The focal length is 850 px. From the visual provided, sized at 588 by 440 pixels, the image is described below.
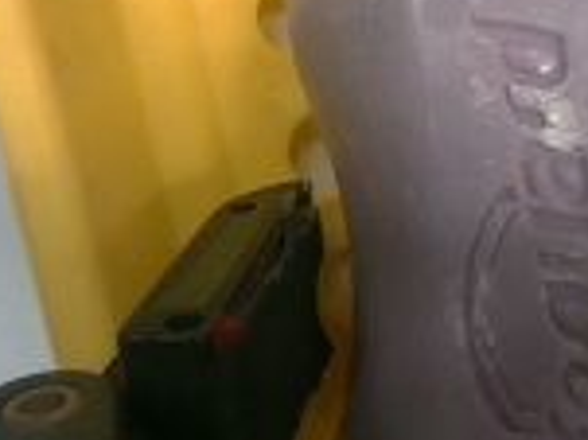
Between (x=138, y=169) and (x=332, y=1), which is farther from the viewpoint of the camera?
(x=138, y=169)

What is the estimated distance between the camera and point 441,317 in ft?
0.233

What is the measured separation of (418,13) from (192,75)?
0.041 meters

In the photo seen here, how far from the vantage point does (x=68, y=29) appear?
3.43 inches

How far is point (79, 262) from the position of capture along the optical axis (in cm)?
8.4

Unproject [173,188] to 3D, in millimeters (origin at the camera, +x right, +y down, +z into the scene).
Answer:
(-13, -4, 102)

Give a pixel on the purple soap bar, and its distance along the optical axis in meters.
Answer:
[531,262], 0.068 meters

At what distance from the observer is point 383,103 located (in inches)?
2.77

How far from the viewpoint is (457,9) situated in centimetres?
6.8

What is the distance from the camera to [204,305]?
0.070 meters

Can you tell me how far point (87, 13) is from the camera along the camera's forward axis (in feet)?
0.298

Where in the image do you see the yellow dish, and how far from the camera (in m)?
[44,29], 0.083 m

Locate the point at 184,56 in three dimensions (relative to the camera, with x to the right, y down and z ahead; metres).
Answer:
(-0.012, -0.019, 0.103)

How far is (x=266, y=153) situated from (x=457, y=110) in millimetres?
41

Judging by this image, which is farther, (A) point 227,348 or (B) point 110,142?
(B) point 110,142

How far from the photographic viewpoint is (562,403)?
6.9 cm

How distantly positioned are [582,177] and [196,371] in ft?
0.112
